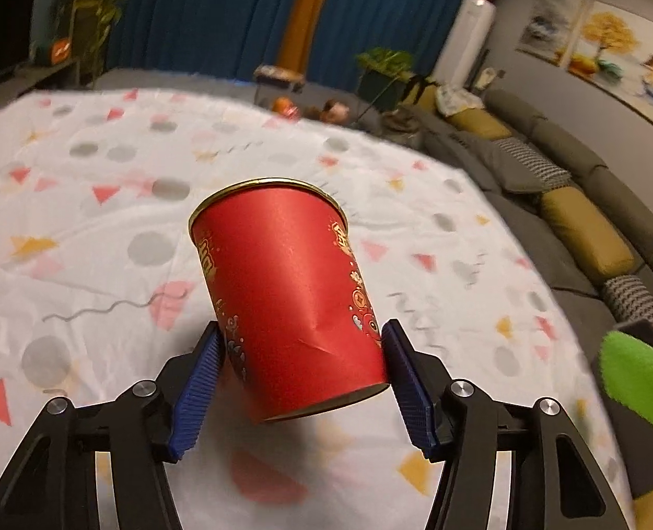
Q: How far is the patterned tablecloth at (47, 230) from where the picture was taken in centimeters?
A: 16.1cm.
Q: How far is the red paper cup at (287, 293) from where the picture was taken in centimeters?
A: 9.8cm.
Q: How far is the point at (524, 98) from where the picture was taken in centimeters?
A: 214.6cm.
Q: How far is the point at (98, 332) from where the picture was taken in centimeters?
A: 13.7cm.
Q: How far is the point at (170, 351) from where the picture was taken in centimeters?
A: 14.9cm.
